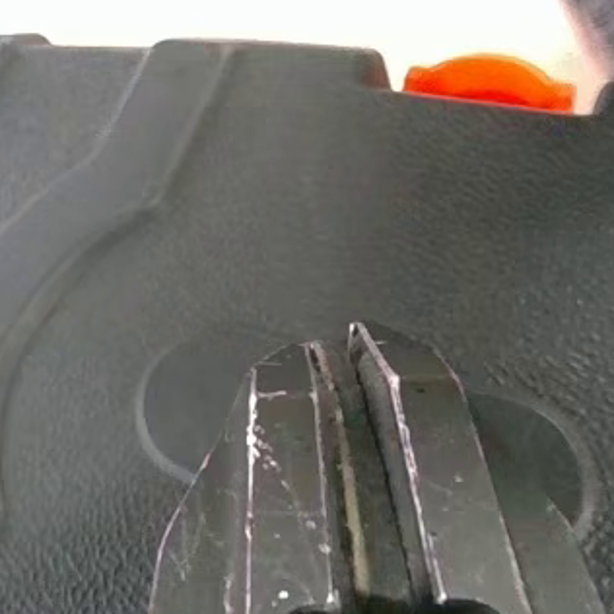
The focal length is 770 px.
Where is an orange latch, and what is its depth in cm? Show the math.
Pixel: (488, 78)
Opposite edges: (411, 68), (574, 90)
Span in the image = √((574 − 411)² + (90 − 68)²) = 164 px
Actual span ≈ 3.1 cm
Distance from the camera = focal length × actual span / span in the image = 770 × 3.1 / 164 = 14.6 cm
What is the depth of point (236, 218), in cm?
13.2
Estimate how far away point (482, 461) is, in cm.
7.8
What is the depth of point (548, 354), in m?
0.108
